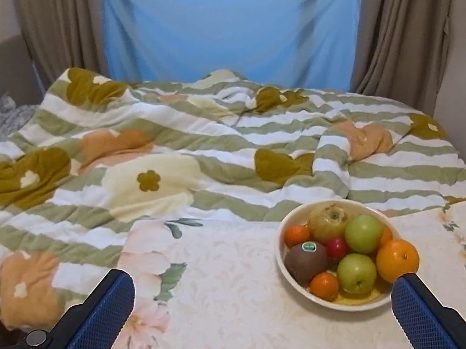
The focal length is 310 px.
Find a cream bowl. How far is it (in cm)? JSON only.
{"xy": [295, 285], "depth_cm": 36.7}
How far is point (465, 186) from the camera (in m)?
0.85
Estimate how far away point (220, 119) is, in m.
1.09
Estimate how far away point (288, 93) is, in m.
1.31
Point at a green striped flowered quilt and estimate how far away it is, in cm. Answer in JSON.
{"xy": [177, 160], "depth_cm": 84.1}
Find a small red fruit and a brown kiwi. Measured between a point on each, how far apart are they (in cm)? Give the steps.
Small red fruit: pixel (337, 248), depth ≈ 39.4 cm
Brown kiwi: pixel (305, 262), depth ≈ 38.5 cm
Gap across the image ≈ 4.6 cm
Depth gap = 39.4 - 38.5 = 0.9 cm
Straight-line distance = √(gap across the image² + depth gap²) = √(4.6² + 0.9²) = 4.7 cm
